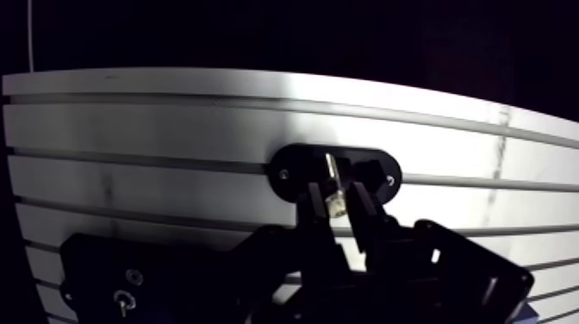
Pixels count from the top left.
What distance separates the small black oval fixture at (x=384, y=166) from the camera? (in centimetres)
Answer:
24.4 centimeters
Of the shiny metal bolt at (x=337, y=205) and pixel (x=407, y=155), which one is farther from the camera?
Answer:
Pixel (x=407, y=155)
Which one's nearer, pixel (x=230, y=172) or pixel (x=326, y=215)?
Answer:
Pixel (x=326, y=215)
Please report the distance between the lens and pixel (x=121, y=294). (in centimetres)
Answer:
27.2 centimeters
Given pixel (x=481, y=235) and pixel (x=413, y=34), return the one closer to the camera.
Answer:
Pixel (x=413, y=34)
